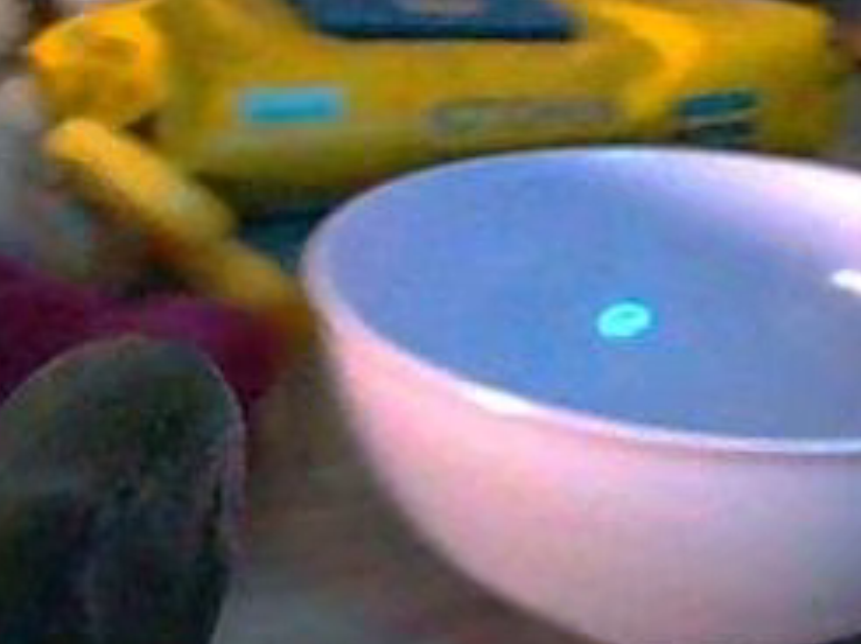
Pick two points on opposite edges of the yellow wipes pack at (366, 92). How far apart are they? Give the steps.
Actual size ≈ 25.2 cm
Edge pixels: (43, 92), (838, 92)
Size in the image = 838 - 43 = 795 px
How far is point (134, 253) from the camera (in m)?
0.338
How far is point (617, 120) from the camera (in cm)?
43.3
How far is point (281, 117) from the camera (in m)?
0.387
